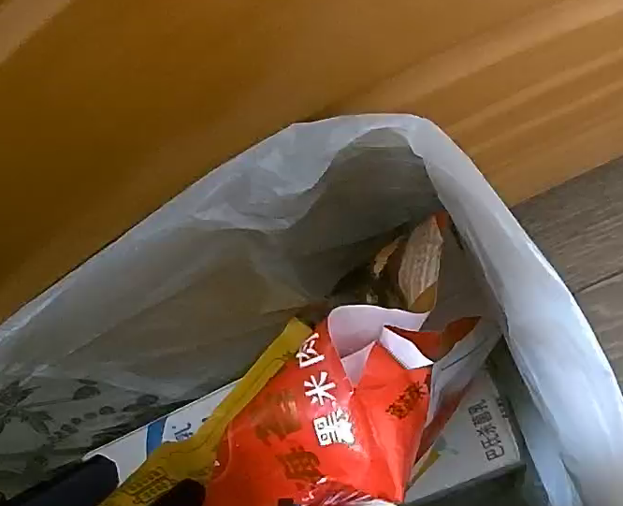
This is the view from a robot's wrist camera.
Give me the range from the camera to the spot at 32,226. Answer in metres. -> 0.15 m
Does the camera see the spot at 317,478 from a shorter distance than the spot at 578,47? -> yep
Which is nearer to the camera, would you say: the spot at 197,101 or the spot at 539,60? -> the spot at 197,101
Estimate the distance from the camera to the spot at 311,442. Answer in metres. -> 0.12 m
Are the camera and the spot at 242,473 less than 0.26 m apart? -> yep
